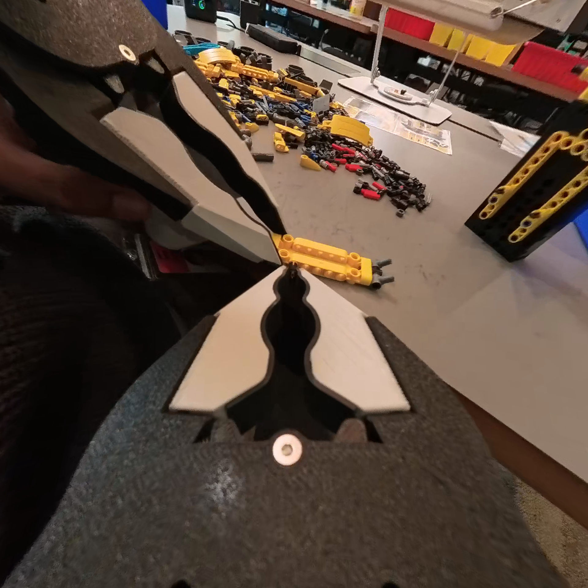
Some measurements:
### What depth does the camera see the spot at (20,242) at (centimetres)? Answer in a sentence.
The camera sees the spot at (20,242) at a depth of 12.9 centimeters.

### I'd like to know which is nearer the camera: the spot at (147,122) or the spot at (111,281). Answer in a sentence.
Looking at the spot at (147,122) and the spot at (111,281), the camera sits closer to the spot at (147,122).

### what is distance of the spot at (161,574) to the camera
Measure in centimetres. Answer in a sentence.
The spot at (161,574) lies at roughly 3.7 centimeters from the camera.

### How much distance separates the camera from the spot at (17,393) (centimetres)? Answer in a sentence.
The distance between the camera and the spot at (17,393) comes out to 8.7 centimeters.

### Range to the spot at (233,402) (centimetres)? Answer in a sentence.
The picture puts the spot at (233,402) at a depth of 6.5 centimeters.

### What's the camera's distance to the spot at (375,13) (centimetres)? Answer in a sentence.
The camera is separated from the spot at (375,13) by 153.0 centimeters.

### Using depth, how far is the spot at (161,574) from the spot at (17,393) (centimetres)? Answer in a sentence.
Taking depth into account, the spot at (161,574) and the spot at (17,393) are 9.3 centimeters apart.

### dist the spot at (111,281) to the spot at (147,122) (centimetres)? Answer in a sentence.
The spot at (111,281) and the spot at (147,122) sit about 9.9 centimeters from each other.

